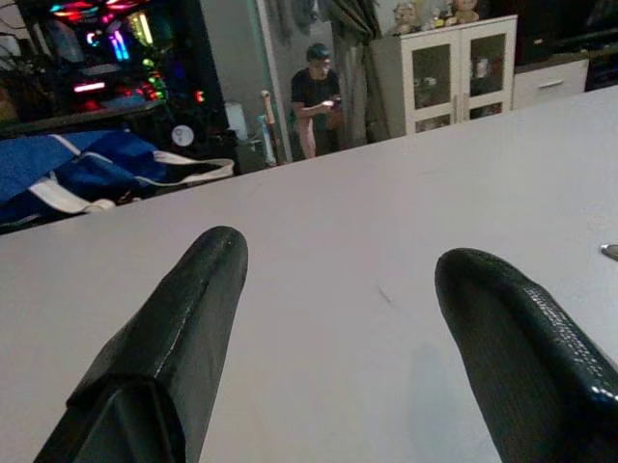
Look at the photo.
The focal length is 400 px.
Between the spot at <200, 246> and the spot at <115, 205>, the more distant from the lens is the spot at <115, 205>.
From the lens, the spot at <587, 358> is about 2.4 in away.
Looking through the camera, the spot at <543, 233> is about 14.0 in away.
